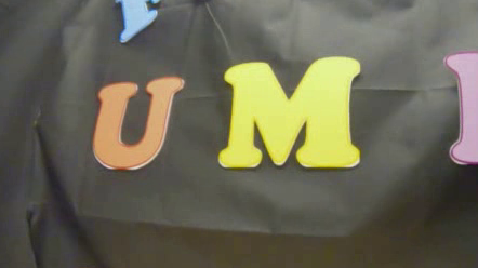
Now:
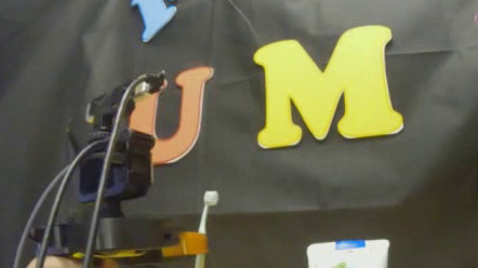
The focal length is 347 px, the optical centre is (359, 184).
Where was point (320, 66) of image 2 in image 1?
[287, 92]
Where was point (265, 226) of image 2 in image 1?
[217, 242]
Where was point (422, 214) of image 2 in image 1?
[367, 246]
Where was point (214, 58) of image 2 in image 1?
[186, 70]
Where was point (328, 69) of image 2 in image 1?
[294, 97]
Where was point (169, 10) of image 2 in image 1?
[150, 13]
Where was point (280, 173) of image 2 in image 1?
[237, 193]
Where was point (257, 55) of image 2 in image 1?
[228, 73]
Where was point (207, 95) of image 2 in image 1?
[174, 107]
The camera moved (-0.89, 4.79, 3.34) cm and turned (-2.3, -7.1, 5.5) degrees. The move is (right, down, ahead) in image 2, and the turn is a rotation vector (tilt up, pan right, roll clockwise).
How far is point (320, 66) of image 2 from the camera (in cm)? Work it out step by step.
In image 1: (287, 92)
Lens distortion: too large to triangulate
Depth by eye ~ 82.2 cm
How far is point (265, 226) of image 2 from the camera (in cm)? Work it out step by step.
In image 1: (217, 242)
Lens distortion: too large to triangulate
Depth by eye ~ 82.0 cm
